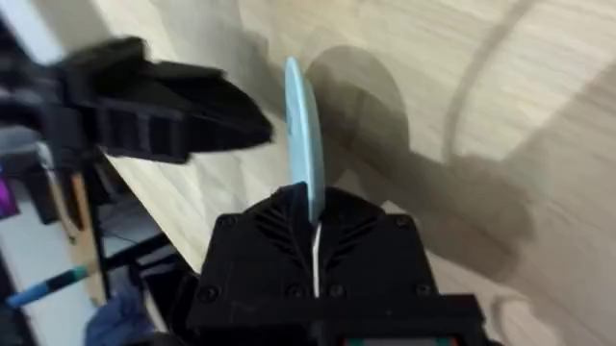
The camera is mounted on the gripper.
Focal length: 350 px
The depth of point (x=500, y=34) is 15.9 centimetres.
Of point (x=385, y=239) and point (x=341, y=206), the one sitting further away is point (x=341, y=206).
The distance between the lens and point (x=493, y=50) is 16.3 centimetres.
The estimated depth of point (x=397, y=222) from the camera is 15.3 centimetres.
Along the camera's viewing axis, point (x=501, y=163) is 17.7 centimetres out.
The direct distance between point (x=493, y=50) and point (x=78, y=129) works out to 22.4 centimetres.
